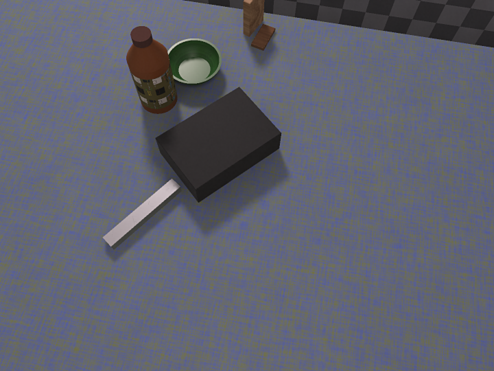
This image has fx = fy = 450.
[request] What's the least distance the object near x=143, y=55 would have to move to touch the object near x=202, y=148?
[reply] 6.2 cm
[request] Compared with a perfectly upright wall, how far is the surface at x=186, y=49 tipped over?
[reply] 37 degrees
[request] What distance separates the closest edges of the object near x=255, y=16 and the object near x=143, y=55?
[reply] 17.8 cm
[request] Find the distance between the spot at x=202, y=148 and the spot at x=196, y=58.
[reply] 22.2 cm
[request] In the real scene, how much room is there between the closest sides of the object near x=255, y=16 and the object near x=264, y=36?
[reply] 0.7 cm
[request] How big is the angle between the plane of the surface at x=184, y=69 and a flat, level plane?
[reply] 0 degrees
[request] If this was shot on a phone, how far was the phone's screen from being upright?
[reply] 65 degrees
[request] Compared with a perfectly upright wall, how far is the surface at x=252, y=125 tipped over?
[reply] 90 degrees
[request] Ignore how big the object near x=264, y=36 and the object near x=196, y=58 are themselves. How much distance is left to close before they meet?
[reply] 7.2 cm
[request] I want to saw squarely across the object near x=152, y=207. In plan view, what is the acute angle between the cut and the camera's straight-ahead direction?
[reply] 45 degrees
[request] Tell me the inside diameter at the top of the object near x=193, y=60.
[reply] 9.2 cm
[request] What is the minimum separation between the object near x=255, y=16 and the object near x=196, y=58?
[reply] 7.5 cm
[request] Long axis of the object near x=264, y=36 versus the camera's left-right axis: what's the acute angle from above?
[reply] 65 degrees
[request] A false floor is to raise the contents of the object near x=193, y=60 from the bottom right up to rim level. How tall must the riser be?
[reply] 2.5 cm
